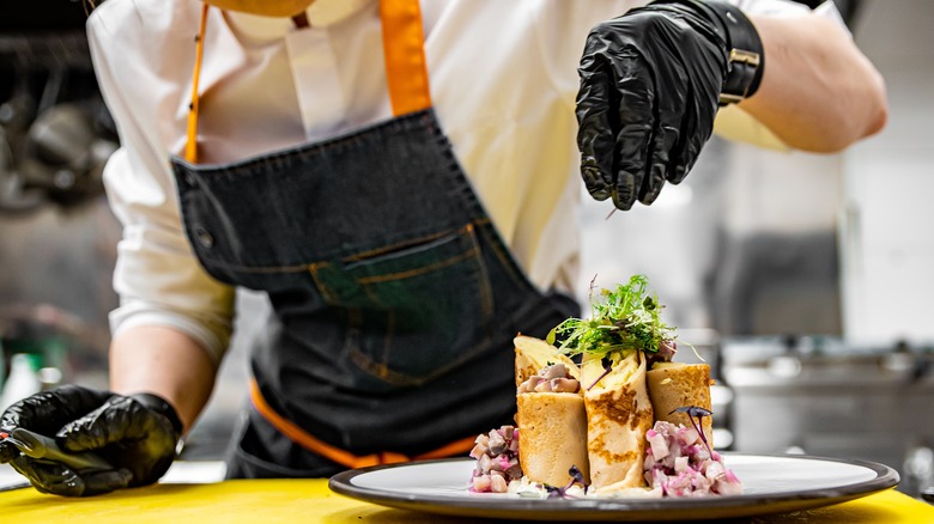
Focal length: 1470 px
Using depth, how far is the microgreen garnish at 616,323 from the plated dish at 754,500? 17.4cm
the rolled crepe at 617,421 how wide 3.6cm
What's your best estimate of how long the plated dish is? 28.2cm
Which is the more distant of the plated dish and the rolled crepe at 617,421? the rolled crepe
the depth at the shirt sleeve at 152,218? 115.6cm
What length does the microgreen garnish at 616,323 have? 7.0cm
Can u tell how long the rolled crepe at 617,421 is 7.5cm
